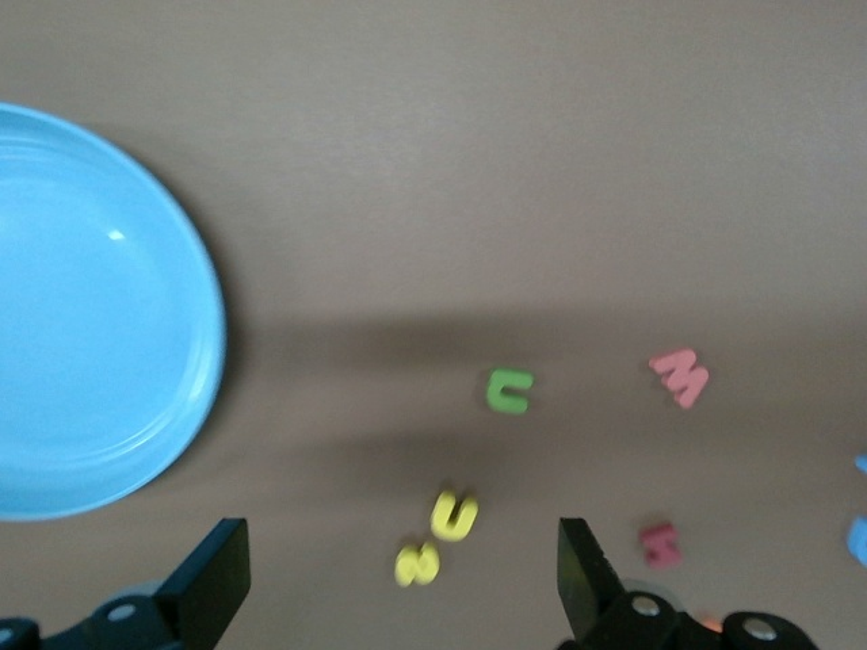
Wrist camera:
Question: What's the remaining forward stroke to the blue plate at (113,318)? A rough figure will do. Say it as you would aloud.
Answer: eleven centimetres

Question: To aim the TCP right at the blue plate, is that up or down in the image?
Answer: up

Question: Left or right of the gripper: the blue plate?
Answer: left

